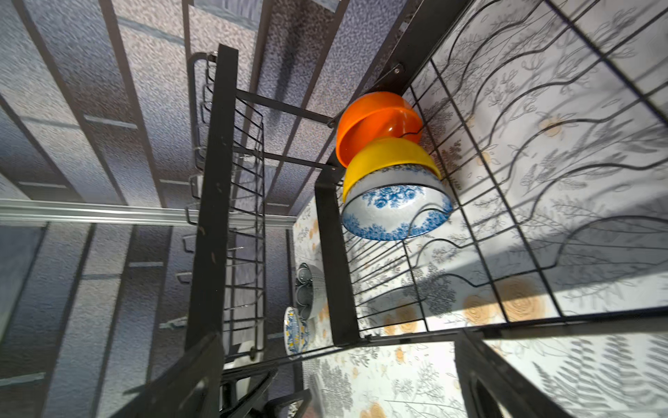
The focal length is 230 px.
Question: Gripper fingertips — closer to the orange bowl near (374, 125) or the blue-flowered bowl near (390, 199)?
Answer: The blue-flowered bowl

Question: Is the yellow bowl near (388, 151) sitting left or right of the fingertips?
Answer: Right

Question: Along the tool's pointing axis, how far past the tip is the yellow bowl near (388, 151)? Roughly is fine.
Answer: 17 cm

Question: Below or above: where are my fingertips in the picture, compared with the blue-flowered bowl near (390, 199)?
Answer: Below

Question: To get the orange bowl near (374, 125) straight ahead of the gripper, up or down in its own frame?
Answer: Up

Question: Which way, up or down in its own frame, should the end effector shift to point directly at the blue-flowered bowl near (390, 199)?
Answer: Down

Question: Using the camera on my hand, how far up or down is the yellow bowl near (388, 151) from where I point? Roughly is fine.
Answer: 3 cm up

